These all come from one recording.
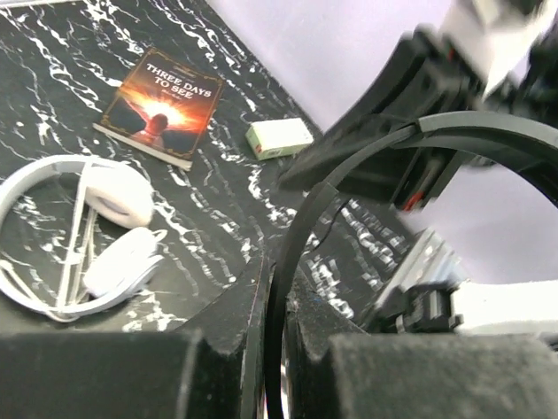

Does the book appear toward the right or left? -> left
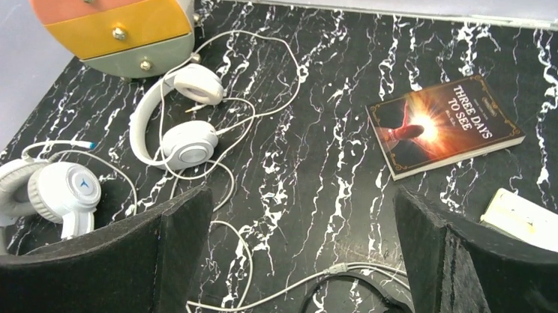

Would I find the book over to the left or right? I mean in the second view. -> right
